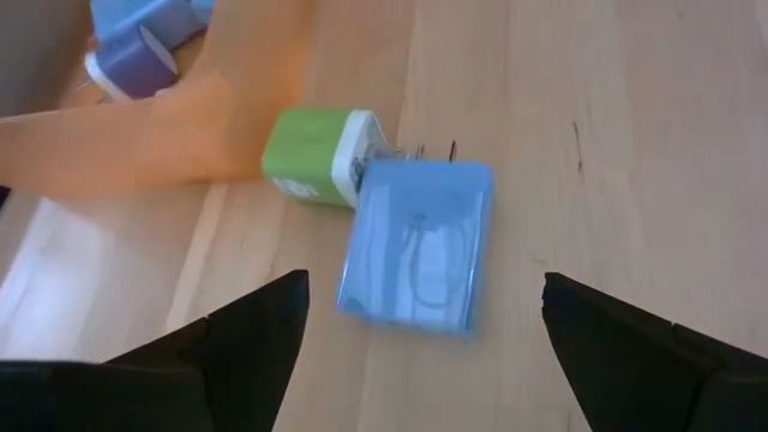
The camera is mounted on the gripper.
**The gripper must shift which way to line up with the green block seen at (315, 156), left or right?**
Left

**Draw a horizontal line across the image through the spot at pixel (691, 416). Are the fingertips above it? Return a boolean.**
True

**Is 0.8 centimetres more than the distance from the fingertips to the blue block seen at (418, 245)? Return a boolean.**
False

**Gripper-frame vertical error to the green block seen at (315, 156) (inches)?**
Up by 1.1 inches

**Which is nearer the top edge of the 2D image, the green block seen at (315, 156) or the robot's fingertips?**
The green block seen at (315, 156)

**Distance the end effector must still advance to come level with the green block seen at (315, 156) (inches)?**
1.8 inches

